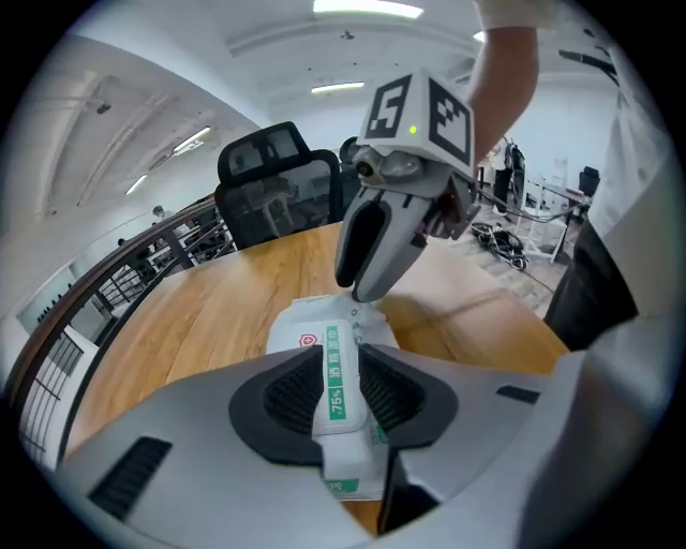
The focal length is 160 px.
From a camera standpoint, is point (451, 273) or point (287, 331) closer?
point (287, 331)

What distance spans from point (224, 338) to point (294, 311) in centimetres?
14.1

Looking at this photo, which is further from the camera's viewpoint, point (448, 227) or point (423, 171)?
point (448, 227)

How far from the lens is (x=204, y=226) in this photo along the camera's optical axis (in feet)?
7.141

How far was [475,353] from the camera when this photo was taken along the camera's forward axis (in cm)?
12.6

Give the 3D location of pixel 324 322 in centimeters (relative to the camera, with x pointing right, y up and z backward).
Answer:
(-1.7, -5.5, -15.8)

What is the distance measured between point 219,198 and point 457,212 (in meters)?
0.767

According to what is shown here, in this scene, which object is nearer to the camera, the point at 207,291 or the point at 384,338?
the point at 384,338

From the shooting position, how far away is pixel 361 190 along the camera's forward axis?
0.566 ft

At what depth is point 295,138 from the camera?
18.06 inches

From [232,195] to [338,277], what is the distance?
64.2 centimetres

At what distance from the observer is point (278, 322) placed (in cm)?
17.2

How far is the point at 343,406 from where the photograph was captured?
3.55 inches

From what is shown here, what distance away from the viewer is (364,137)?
0.407 feet

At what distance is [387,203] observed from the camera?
5.22 inches

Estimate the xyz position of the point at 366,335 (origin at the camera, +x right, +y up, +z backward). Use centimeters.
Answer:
(2.3, -6.1, -14.0)

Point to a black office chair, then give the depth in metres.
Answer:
(272,181), 0.546 metres

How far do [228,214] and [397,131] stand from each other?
70.9cm
